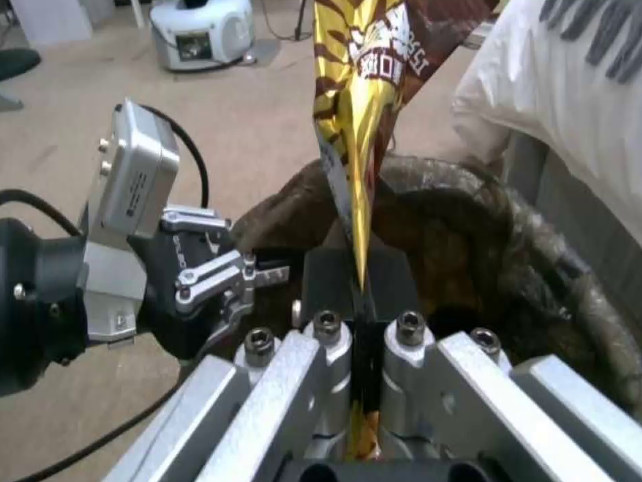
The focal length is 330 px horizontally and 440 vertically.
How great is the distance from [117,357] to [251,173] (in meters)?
0.611

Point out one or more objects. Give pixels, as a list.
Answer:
- crumpled yellow-and-brown foil snack wrapper [363,99]

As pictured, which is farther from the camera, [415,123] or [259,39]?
[259,39]

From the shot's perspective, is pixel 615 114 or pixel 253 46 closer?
pixel 615 114

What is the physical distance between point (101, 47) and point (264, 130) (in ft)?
5.165

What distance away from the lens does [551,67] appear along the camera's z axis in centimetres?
71.5

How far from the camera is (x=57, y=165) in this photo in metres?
1.265

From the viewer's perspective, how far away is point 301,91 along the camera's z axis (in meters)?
1.560

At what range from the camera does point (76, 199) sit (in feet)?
3.680

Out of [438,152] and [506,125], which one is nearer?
[506,125]

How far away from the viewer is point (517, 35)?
0.804 metres

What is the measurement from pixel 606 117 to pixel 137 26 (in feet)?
9.109

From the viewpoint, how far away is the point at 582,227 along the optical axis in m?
0.807

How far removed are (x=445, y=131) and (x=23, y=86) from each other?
2.185 meters

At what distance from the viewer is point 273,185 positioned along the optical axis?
43.57 inches

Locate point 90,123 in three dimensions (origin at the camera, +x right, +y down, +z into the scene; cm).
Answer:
(-103.7, -39.5, 147.5)

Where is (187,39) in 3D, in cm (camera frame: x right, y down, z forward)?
(-69.8, -78.8, 172.2)

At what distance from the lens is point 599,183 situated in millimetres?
611
